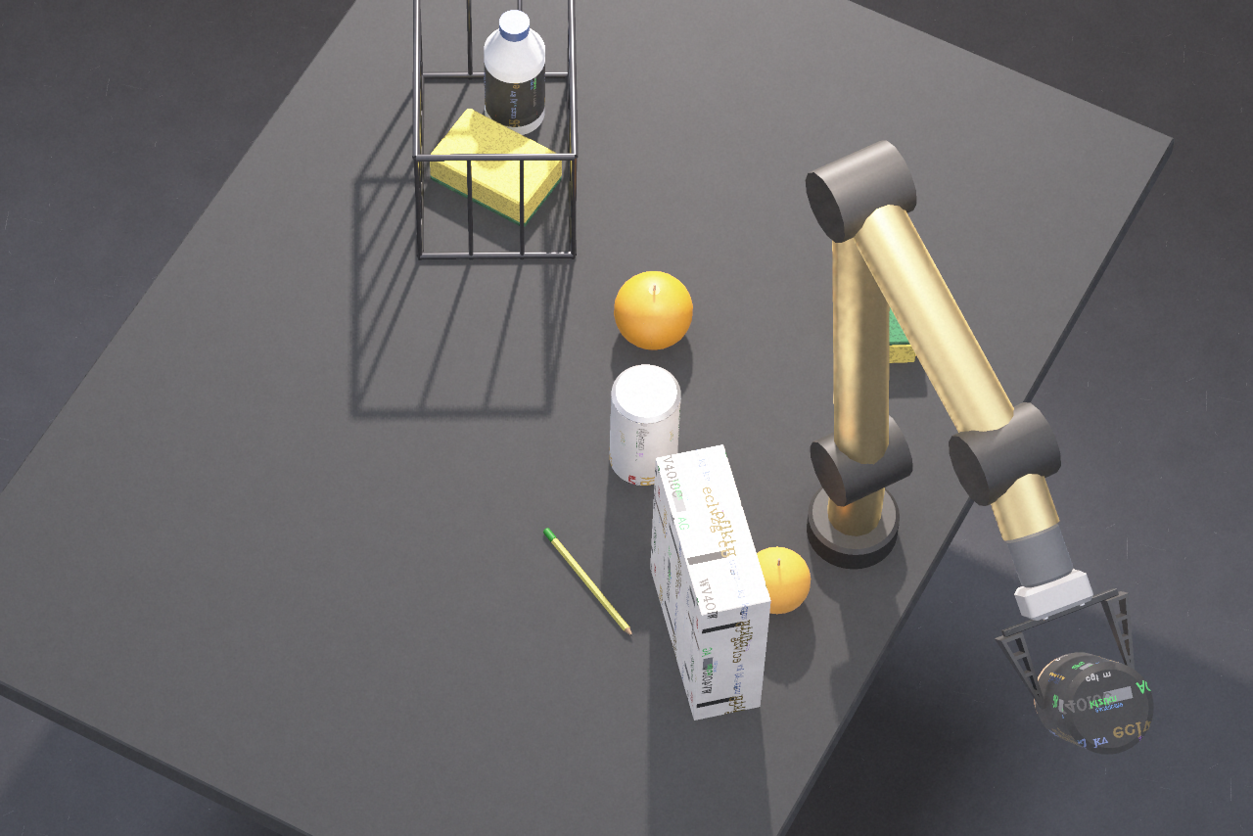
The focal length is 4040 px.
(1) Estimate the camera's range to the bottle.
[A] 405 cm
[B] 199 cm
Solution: A
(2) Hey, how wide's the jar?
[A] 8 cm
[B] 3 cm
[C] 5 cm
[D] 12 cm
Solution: A
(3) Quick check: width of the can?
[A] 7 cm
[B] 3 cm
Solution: A
